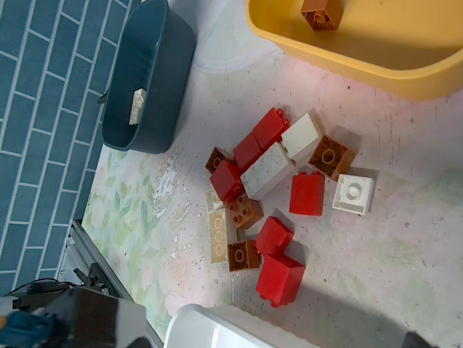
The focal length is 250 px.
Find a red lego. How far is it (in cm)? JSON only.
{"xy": [307, 185], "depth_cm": 26.8}
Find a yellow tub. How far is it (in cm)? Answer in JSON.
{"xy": [428, 19], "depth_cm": 23.1}
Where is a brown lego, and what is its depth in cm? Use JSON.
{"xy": [322, 11], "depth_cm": 26.9}
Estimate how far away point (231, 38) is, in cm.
40.0
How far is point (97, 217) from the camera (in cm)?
60.9
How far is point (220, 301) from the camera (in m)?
0.340
